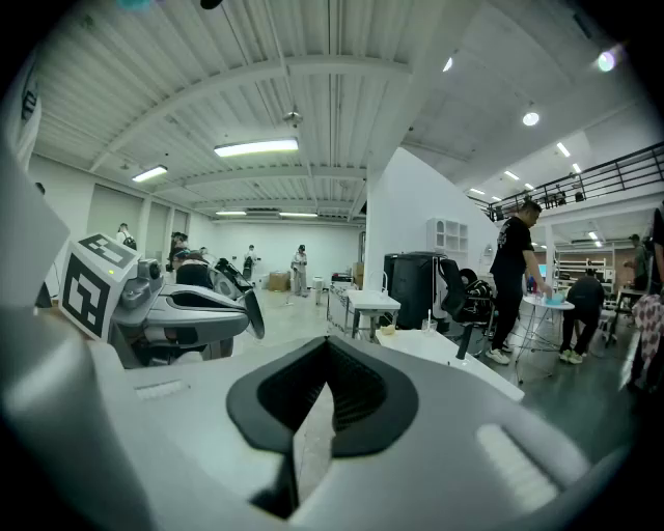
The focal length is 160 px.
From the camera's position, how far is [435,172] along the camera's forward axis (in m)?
3.047

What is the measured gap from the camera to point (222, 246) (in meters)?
5.203

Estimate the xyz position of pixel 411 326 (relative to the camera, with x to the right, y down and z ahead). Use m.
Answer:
(1.023, 0.800, 1.698)

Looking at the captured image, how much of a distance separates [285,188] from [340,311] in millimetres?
3162

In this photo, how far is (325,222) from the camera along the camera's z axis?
16.557ft

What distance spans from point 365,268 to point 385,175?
151.0 cm

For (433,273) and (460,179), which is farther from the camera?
(460,179)

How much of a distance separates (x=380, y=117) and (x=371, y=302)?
2.149m

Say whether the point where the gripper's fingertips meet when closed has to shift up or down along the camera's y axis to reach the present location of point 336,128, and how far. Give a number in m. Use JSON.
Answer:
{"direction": "up", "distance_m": 1.804}

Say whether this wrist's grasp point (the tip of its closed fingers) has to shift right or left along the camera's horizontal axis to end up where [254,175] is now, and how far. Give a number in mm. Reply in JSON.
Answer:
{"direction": "left", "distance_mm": 1417}

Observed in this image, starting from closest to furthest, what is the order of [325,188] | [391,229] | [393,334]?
1. [393,334]
2. [391,229]
3. [325,188]

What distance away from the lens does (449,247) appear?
9.271 feet

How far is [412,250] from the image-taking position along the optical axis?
9.803 ft

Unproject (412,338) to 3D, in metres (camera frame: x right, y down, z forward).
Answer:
(0.511, 0.470, 0.819)

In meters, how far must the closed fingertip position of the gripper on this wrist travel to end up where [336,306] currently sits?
2.439

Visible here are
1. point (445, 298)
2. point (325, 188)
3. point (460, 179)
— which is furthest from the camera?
point (460, 179)

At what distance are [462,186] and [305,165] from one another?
7.448 m

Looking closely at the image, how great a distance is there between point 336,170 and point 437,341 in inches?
114.79

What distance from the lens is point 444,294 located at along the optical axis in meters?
1.673

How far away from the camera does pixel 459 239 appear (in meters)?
2.809

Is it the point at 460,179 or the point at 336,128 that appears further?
the point at 460,179

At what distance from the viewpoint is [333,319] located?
2480mm

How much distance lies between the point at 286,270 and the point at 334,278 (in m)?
2.445

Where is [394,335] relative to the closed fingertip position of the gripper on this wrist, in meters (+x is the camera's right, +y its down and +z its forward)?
(0.424, 0.411, 0.766)

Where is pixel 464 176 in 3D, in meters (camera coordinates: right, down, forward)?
(6.322, -3.871, 5.365)

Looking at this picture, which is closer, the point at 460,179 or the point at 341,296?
the point at 341,296

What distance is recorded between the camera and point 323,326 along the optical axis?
2.810 m
